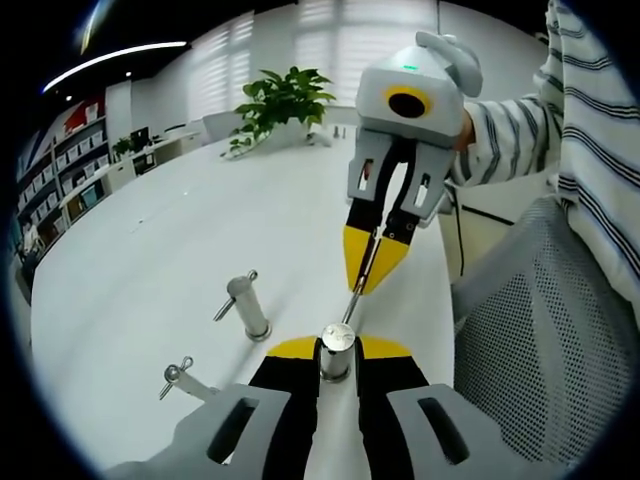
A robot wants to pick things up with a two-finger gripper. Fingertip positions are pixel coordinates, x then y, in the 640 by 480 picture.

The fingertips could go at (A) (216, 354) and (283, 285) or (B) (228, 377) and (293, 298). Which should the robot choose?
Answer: A

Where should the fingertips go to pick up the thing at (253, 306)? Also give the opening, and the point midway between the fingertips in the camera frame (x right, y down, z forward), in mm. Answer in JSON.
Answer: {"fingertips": [[224, 291], [273, 336]], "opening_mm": 66, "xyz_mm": [-72, 55, 156]}

